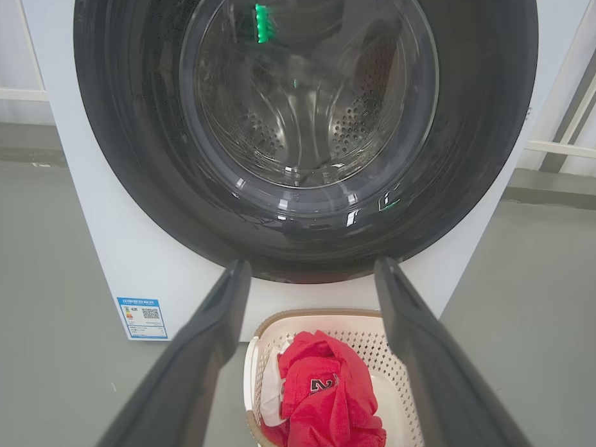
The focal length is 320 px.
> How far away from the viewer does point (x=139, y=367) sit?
56.7 cm
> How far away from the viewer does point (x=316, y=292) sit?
53.2 cm
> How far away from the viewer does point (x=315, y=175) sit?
44.4 cm
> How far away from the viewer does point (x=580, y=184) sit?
130.5 cm
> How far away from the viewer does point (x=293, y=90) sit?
38.9 cm
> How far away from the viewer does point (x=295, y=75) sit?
37.7 cm
